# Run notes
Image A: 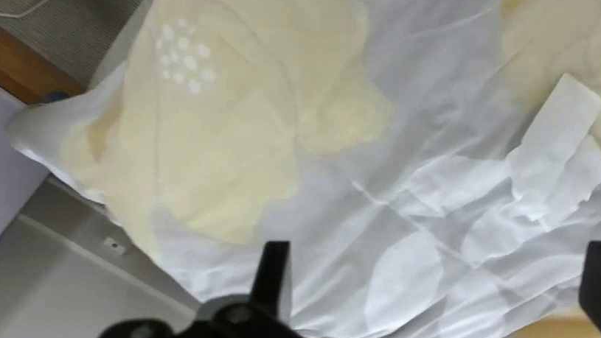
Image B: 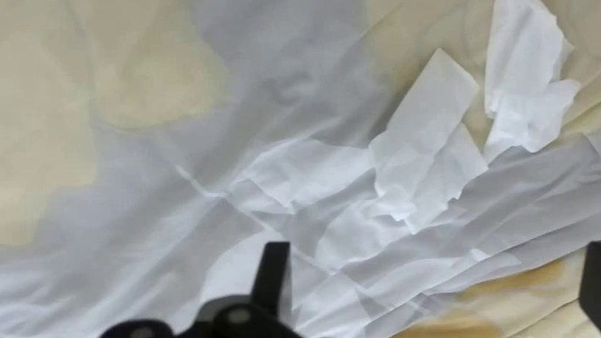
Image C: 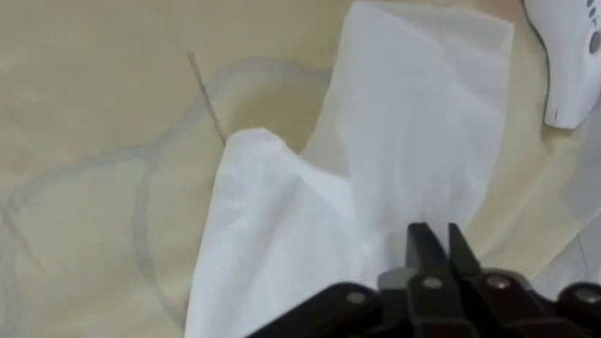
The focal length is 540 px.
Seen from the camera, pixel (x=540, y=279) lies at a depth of 412 millimetres.
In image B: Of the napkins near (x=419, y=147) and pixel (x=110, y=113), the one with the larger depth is the napkins near (x=419, y=147).
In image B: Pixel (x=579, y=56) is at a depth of 539 millimetres.
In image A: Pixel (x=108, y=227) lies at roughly 1361 millimetres from the camera.
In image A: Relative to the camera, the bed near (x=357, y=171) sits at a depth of 613 millimetres.
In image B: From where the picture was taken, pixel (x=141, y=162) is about 477 millimetres away.
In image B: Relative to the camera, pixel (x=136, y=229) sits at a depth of 505 millimetres.
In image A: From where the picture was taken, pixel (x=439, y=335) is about 738 millimetres away.
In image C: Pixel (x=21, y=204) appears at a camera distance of 181 millimetres.
